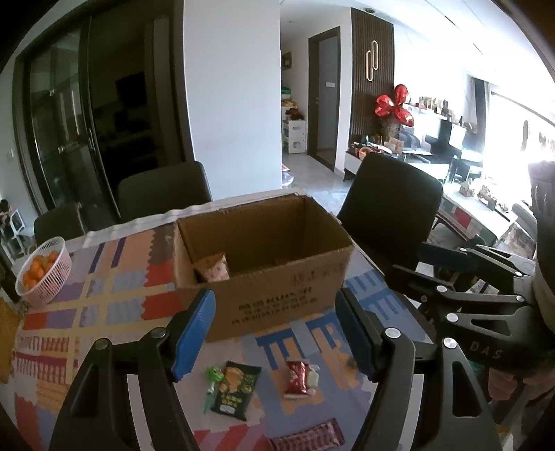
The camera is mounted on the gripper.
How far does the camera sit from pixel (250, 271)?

42 cm

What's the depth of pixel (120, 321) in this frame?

32 cm

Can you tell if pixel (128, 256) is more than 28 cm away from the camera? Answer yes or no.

yes

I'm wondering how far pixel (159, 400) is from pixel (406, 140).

346 cm

